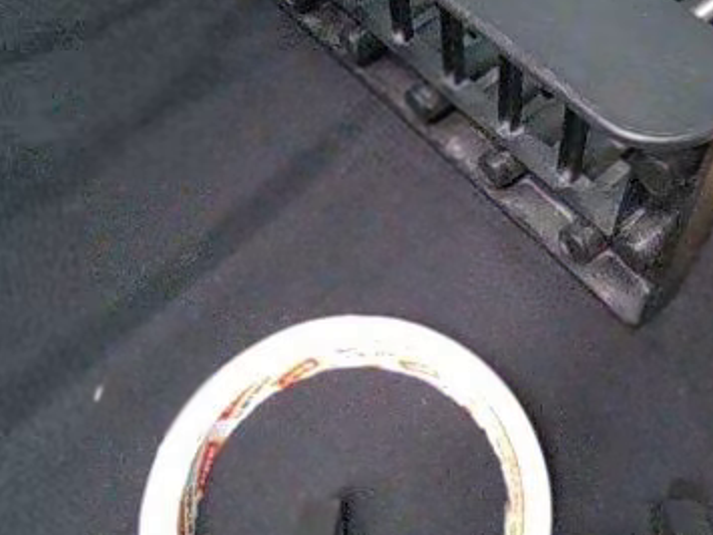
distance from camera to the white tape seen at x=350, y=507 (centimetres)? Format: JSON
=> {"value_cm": 18.8}
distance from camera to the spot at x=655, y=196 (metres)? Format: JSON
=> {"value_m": 0.165}
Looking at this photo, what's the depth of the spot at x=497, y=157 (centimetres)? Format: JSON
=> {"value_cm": 21.5}
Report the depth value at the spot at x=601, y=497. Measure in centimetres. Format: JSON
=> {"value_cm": 17.9}
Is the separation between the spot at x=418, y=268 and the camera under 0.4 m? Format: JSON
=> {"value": true}
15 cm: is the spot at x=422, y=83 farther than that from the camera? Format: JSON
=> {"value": true}
